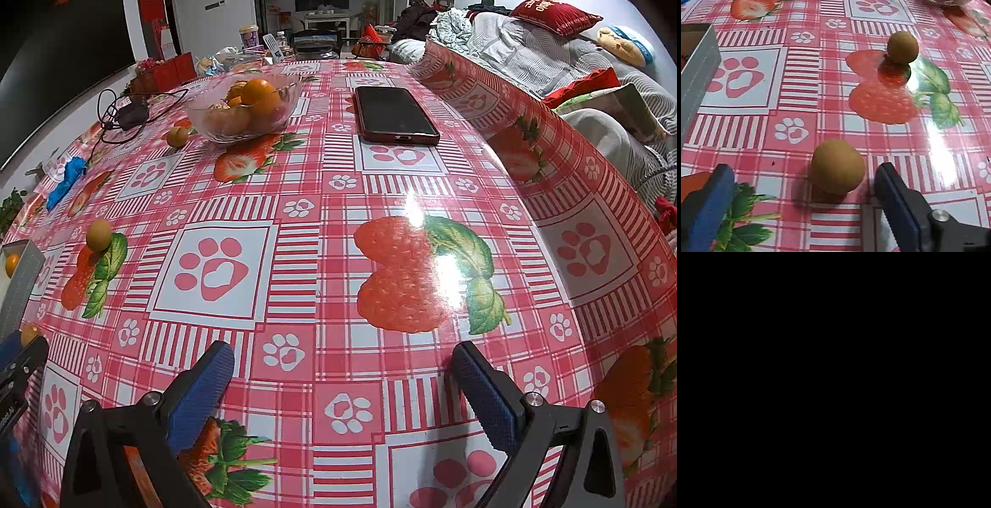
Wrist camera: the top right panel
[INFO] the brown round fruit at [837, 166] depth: 104 mm.
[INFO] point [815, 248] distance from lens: 103 mm.
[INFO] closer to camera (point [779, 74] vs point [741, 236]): Point [741, 236].
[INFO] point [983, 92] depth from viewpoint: 175 mm.
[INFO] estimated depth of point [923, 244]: 68 mm.
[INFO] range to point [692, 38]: 149 mm.
